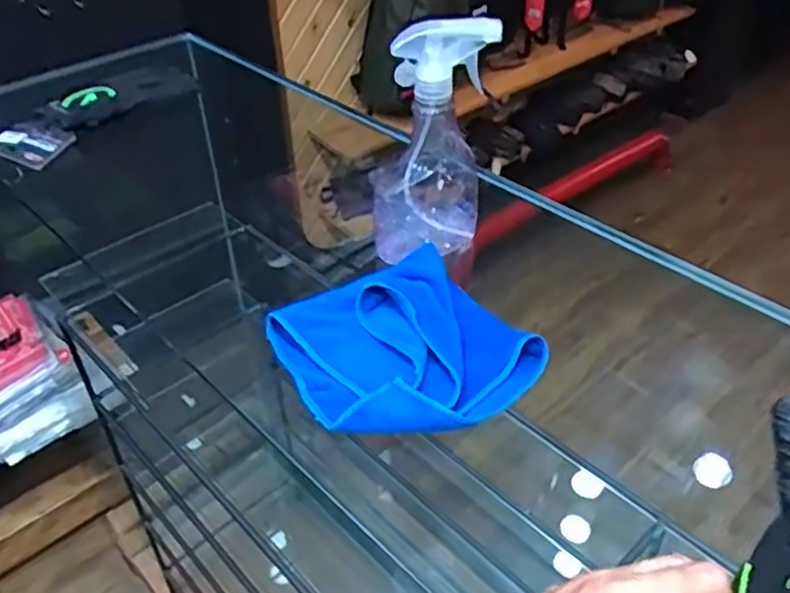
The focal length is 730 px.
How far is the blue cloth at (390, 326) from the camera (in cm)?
57.7
